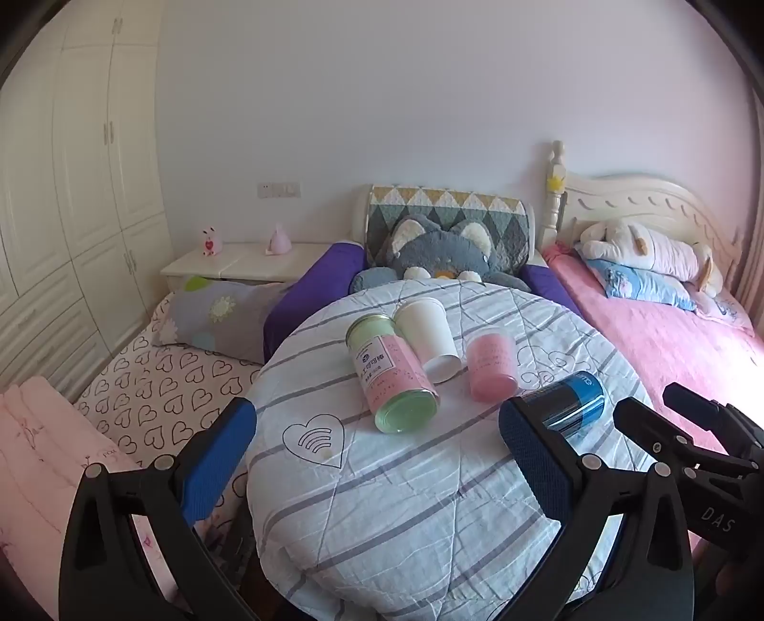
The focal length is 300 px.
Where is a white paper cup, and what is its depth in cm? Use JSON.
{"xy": [428, 337], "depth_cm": 33.5}
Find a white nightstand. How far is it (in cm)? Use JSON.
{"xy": [238, 265], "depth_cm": 127.2}
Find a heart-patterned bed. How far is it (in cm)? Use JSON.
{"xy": [167, 381], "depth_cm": 87.0}
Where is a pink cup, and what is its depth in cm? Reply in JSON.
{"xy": [492, 365], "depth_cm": 29.7}
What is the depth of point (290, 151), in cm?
122.2
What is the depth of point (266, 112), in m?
1.126
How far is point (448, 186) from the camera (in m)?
1.175
